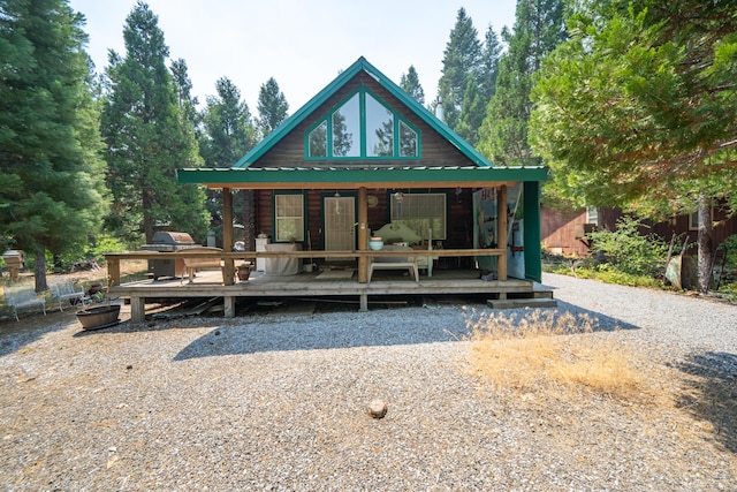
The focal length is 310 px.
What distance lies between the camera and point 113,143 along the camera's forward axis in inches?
687

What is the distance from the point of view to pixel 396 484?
6.91 ft

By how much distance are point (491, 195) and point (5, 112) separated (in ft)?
46.4

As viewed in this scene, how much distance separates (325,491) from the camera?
2.06 meters

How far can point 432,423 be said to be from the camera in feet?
9.05

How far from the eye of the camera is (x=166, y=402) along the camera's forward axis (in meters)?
3.25

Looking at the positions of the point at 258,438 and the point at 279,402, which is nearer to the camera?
the point at 258,438

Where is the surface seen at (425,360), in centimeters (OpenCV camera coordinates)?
(75, 151, 406)

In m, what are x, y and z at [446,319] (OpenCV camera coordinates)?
(1.49, 1.41, 5.86)

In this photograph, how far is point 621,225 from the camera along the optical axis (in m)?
10.9

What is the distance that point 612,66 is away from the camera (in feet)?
9.09

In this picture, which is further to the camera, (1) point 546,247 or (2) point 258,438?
(1) point 546,247

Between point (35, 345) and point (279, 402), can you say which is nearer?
point (279, 402)

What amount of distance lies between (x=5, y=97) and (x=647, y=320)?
17181mm

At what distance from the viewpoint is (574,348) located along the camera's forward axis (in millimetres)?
4422

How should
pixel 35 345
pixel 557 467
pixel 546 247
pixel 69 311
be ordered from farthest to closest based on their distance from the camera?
pixel 546 247 → pixel 69 311 → pixel 35 345 → pixel 557 467

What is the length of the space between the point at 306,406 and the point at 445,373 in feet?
5.39

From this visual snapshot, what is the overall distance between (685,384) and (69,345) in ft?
29.3

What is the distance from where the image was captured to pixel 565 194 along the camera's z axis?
8.31 meters

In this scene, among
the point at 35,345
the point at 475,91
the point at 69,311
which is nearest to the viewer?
the point at 35,345

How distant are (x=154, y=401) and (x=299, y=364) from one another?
158cm

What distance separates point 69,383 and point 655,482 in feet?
19.6

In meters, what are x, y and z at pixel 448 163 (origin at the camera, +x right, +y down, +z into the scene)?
(2.50, -2.59, 9.59)
